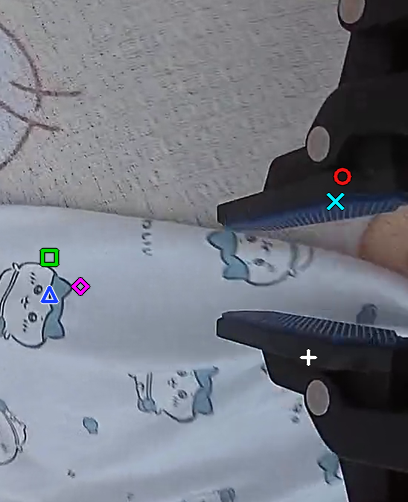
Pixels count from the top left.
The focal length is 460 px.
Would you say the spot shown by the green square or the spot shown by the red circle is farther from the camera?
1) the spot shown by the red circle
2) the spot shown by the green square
2)
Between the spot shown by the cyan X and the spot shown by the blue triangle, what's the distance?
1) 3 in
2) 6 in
2)
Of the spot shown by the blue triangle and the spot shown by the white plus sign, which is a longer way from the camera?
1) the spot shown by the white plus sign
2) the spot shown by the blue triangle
2)
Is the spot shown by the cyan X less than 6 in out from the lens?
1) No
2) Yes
2)
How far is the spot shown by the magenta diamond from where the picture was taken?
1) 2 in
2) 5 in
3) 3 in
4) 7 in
4)
